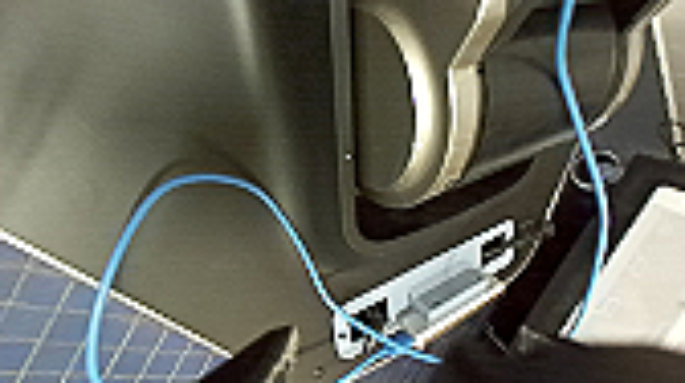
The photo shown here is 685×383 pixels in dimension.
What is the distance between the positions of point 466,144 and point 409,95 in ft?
0.11

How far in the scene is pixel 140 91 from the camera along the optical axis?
17.1cm

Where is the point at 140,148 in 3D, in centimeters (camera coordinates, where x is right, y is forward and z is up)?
(-9.6, 17.8, 2.6)

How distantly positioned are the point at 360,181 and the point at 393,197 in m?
0.02

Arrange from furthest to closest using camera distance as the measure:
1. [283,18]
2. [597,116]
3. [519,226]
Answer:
[519,226], [597,116], [283,18]

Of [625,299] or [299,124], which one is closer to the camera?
[299,124]

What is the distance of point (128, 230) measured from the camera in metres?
0.16

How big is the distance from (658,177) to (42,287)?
50.64 inches

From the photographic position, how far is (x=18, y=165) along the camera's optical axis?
15.5cm

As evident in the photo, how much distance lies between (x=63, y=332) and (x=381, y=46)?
1.813ft

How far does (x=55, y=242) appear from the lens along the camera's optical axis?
168mm

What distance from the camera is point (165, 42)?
0.17 metres

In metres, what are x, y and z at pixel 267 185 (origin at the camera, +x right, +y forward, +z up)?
(-0.042, 0.219, 0.010)

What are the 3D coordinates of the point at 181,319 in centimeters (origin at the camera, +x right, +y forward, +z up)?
(-9.0, 21.1, -6.8)

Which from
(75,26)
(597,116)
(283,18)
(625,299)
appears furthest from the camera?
(625,299)

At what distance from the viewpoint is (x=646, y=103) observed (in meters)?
1.25

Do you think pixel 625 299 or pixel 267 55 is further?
pixel 625 299

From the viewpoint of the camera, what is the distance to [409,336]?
11.50 inches

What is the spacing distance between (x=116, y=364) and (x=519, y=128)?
2.023 feet

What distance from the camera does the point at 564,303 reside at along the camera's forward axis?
959 mm

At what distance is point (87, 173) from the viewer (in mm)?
169

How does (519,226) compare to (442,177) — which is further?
(519,226)

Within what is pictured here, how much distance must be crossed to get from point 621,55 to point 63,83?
0.951 ft
